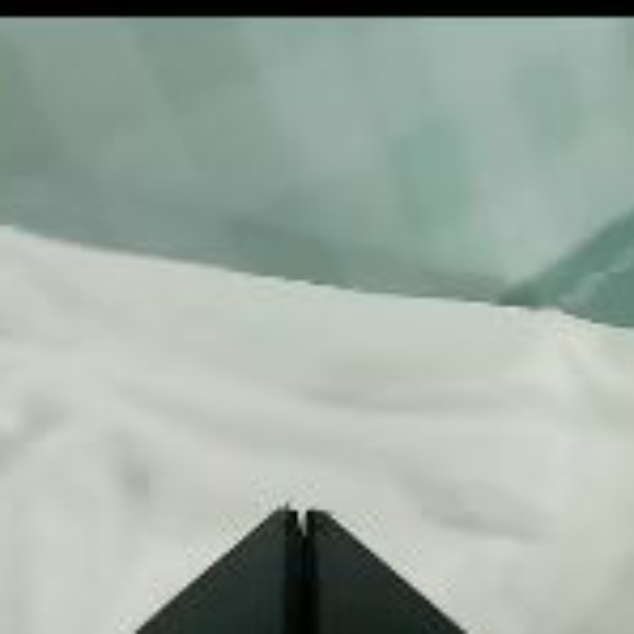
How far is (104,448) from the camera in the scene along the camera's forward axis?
13.29 inches

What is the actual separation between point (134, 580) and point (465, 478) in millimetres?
148

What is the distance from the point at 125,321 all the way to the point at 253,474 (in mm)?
76

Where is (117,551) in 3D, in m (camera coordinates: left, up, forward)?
(0.068, -0.080, 0.343)

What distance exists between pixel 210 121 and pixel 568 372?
0.664ft

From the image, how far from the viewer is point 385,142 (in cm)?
39.1

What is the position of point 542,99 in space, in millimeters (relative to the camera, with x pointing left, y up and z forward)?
(-94, 91, 435)

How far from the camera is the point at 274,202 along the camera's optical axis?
36.6 cm

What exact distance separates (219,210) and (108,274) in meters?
0.05

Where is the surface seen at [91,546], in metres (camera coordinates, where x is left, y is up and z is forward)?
(0.075, -0.077, 0.338)

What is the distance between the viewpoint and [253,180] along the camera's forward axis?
360 millimetres

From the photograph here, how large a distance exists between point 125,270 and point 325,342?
85mm

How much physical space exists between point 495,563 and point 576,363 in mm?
96

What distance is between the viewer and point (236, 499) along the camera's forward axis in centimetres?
36.7

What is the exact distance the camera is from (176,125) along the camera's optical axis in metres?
0.34

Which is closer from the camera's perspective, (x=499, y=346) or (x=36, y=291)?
(x=36, y=291)

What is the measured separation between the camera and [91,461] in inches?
13.20

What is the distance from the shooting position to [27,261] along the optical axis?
317 mm

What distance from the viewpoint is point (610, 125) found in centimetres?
46.1

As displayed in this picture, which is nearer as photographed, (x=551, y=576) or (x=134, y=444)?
(x=134, y=444)

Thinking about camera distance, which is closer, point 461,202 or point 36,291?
point 36,291
